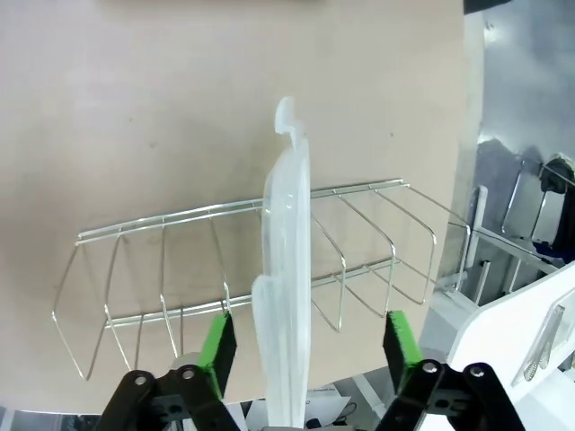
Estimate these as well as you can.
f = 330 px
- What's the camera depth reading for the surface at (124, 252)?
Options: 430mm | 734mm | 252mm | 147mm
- 252mm
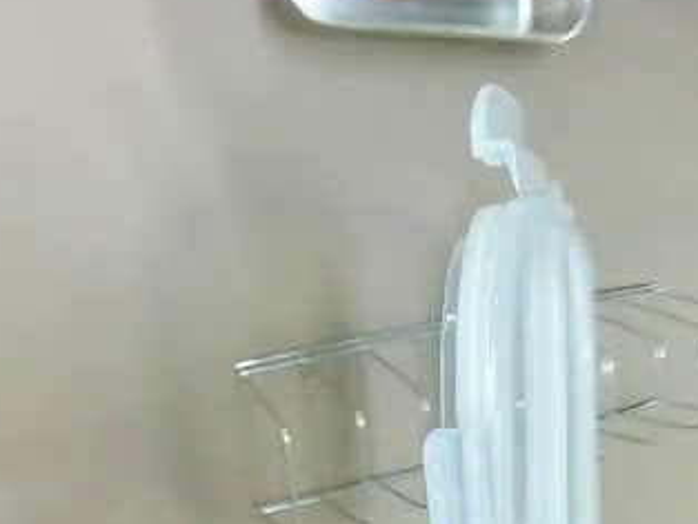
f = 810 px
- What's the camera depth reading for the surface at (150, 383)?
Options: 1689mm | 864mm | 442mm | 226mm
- 442mm
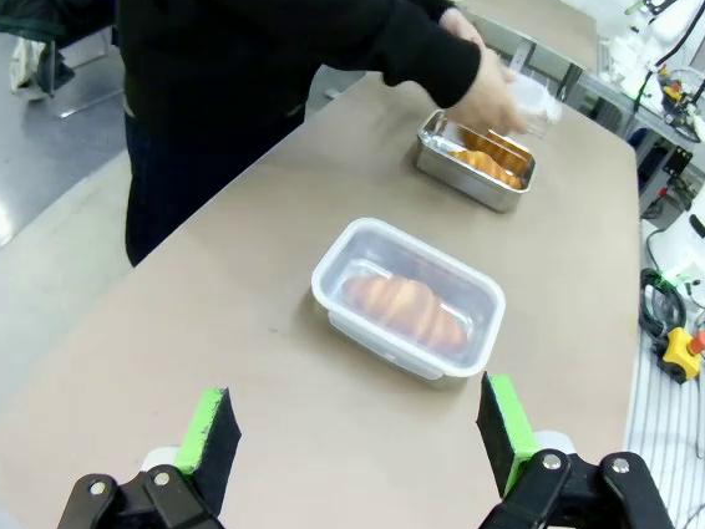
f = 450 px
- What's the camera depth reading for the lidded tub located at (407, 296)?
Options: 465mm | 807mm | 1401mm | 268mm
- 465mm
